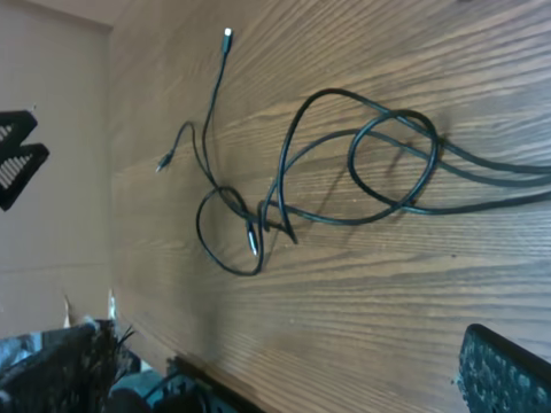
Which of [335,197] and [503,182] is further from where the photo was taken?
[335,197]

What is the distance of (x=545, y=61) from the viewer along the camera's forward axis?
0.217 m

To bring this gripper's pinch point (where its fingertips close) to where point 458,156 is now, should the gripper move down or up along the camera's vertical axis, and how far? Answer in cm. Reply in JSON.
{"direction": "up", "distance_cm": 7.0}

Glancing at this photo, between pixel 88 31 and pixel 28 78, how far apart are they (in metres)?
0.204

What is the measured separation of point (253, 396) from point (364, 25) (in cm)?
44.3

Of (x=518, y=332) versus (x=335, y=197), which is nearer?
(x=518, y=332)

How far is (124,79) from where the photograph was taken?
2.931ft

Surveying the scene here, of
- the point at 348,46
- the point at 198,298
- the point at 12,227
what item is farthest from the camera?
the point at 12,227

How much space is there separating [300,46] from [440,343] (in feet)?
1.037

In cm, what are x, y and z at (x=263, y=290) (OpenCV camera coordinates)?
(-1.4, 10.3, 45.6)

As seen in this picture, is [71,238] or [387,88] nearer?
[387,88]

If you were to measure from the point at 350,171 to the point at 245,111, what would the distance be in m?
0.202

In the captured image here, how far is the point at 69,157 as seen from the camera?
0.951m

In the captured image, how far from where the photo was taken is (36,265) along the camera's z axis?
2.936 ft

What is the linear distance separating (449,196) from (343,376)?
7.88 inches

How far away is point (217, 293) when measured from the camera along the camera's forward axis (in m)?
0.546

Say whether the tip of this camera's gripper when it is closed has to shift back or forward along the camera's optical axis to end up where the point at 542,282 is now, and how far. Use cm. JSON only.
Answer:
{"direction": "forward", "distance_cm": 12.5}

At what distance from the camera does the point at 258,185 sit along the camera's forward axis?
0.460m

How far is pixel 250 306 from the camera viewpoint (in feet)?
1.566

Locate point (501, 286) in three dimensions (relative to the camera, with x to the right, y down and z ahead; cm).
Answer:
(15.0, 5.3, 23.9)

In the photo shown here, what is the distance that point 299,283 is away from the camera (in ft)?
1.321

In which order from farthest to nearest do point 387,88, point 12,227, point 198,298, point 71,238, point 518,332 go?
point 71,238 > point 12,227 > point 198,298 > point 387,88 > point 518,332

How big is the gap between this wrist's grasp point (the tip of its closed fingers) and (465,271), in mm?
209

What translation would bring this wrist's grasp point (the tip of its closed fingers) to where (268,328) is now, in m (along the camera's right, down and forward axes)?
(-0.013, 0.112, 0.354)

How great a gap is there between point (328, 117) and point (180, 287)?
42.5 cm

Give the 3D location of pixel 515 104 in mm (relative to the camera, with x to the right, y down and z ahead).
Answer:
(155, -65, 230)

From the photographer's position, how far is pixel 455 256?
0.866 ft
